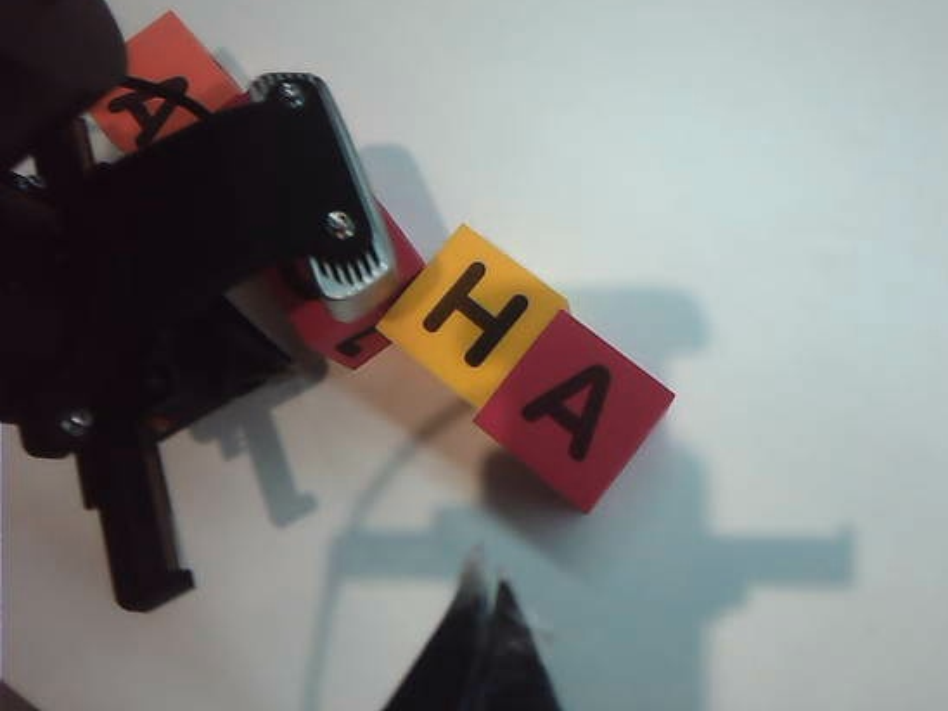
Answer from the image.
the pink block located at [575, 409], width
Give it in centimetres.

5.0 centimetres.

depth from camera for the pink block located at [575, 409]
Give it in centimetres.

27.0 centimetres.

What's the actual width across the yellow block located at [471, 338]? Give it in centimetres.

4.8 centimetres.

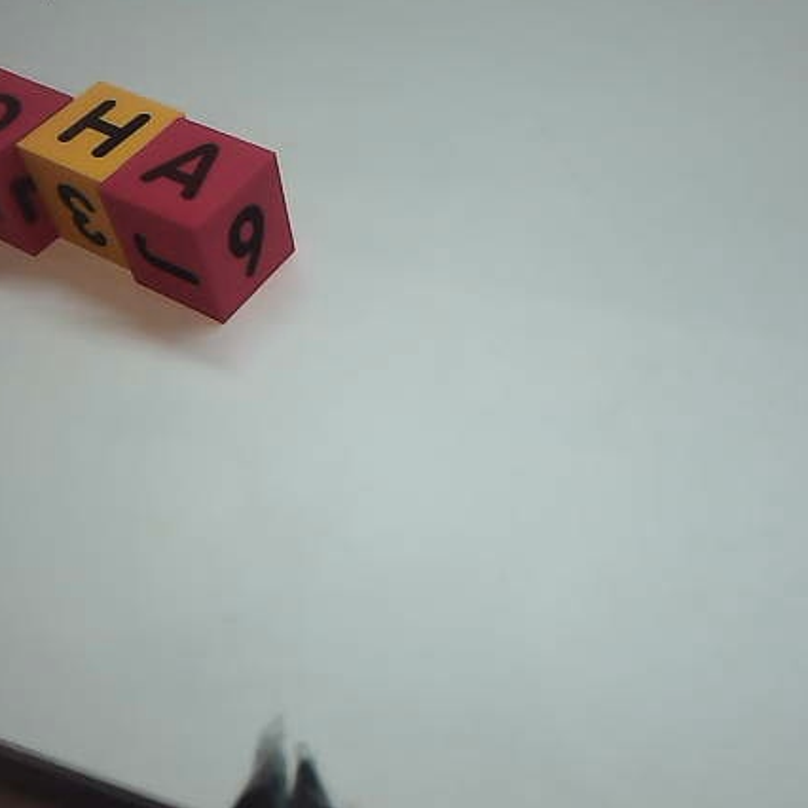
depth from camera for the pink block located at [196, 207]
Give it in centimetres.

32.2 centimetres.

